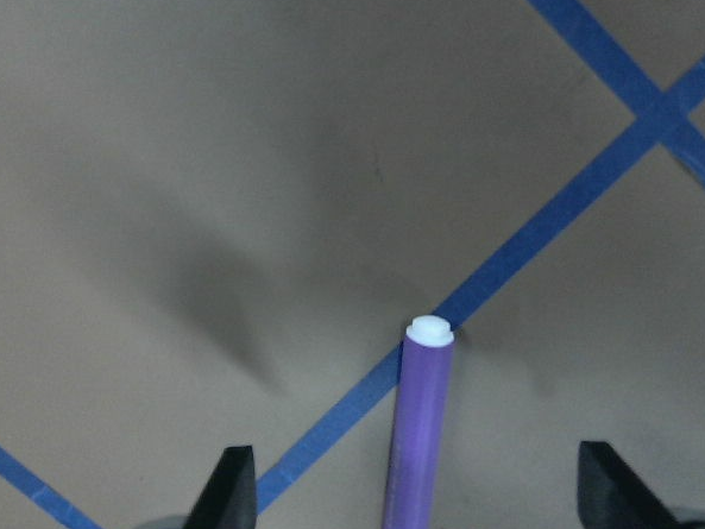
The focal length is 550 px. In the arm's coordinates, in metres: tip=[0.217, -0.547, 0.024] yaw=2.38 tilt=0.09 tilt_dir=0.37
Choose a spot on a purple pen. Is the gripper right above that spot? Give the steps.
Purple pen: pixel (429, 340)
Spot straight below the gripper: (411, 423)
Gap right in the image ≈ 0.006 m
Gap up in the image ≈ 0.029 m
Image right, in the arm's axes = (cos(yaw), sin(yaw)) = (cos(2.38), sin(2.38)) = (-0.724, 0.690)
Image up, in the arm's axes = (-sin(yaw), cos(yaw)) = (-0.690, -0.724)
Move = gap right × image right + gap up × image up = 0.006 × (-0.724, 0.690) + 0.029 × (-0.690, -0.724) = (-0.024, -0.017) m
Goal = tip + move = (0.217, -0.547) + (-0.024, -0.017) = (0.193, -0.564) m
Distance to move = √((-0.024)² + (-0.017)²) = 0.029 m
Lined up (within 0.02 m)? 0.029 ≥ 0.02, so no
